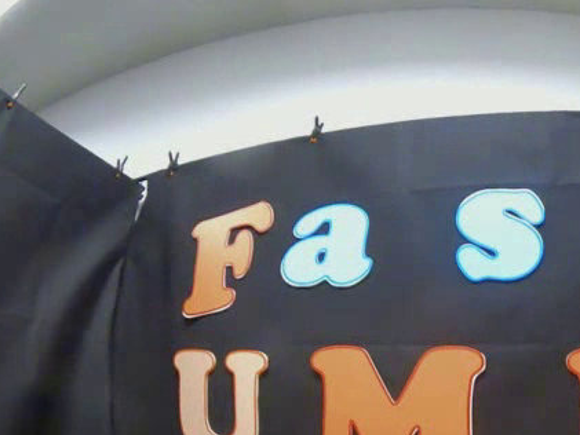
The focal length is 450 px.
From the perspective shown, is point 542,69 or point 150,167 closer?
point 542,69

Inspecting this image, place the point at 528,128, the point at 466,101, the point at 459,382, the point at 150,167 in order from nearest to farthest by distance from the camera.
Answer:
the point at 459,382 → the point at 528,128 → the point at 466,101 → the point at 150,167

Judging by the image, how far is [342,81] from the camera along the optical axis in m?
1.753

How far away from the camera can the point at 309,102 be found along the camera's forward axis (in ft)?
5.683

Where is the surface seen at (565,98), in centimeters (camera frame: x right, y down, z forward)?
(91.0, -55.9, 138.1)

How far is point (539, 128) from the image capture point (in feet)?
3.425

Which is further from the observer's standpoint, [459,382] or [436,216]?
[436,216]

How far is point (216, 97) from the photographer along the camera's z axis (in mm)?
2001

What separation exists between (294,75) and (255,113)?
0.897ft

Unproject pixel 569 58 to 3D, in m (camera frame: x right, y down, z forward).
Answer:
(1.013, -0.836, 1.517)

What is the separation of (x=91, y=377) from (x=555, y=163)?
56.71 inches

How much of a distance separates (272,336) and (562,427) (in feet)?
2.269

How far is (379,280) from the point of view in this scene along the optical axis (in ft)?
3.239

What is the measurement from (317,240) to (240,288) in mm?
249

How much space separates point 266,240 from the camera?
4.018 ft

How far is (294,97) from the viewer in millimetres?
1787

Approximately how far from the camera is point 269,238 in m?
1.223

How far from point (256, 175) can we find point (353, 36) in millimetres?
1050

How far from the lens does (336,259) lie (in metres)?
1.075

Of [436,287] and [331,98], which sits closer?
[436,287]

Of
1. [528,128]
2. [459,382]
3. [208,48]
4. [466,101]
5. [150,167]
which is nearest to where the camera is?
[459,382]

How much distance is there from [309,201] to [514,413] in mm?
798

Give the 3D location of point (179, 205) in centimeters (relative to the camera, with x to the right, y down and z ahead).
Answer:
(-37.5, -6.3, 150.9)
